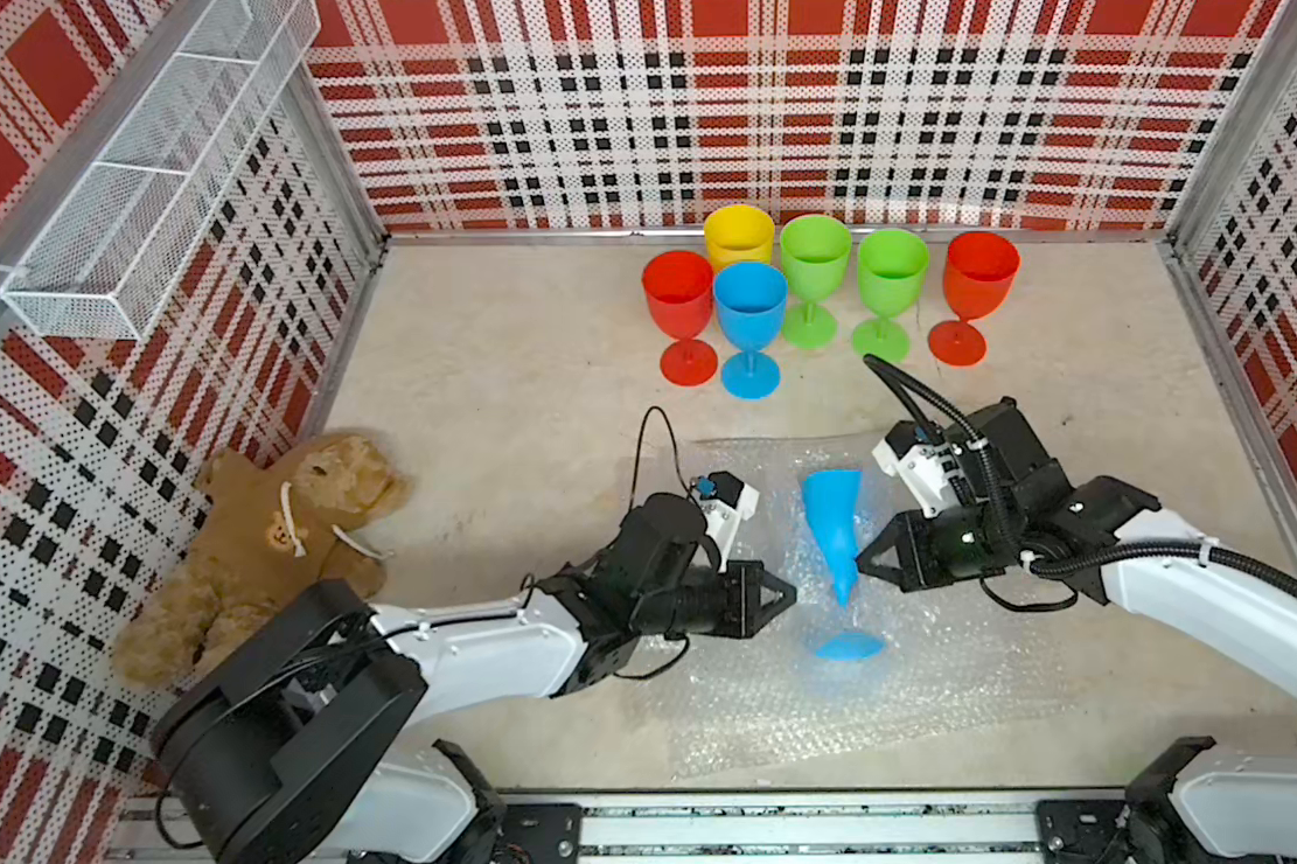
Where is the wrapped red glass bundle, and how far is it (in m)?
(678, 286), 0.963 m
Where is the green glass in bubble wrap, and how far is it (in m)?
(817, 243), 1.025 m
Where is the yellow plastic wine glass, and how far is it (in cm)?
(748, 231), 106.0 cm
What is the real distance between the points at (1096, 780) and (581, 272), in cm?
86.6
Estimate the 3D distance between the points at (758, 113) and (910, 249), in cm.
28.6
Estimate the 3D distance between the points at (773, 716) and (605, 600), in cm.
23.4
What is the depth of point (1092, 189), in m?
1.229
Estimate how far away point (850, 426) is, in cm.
105.6
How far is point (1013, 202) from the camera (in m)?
1.260
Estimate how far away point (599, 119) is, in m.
1.140
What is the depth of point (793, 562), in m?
0.840
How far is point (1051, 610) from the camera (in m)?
0.683
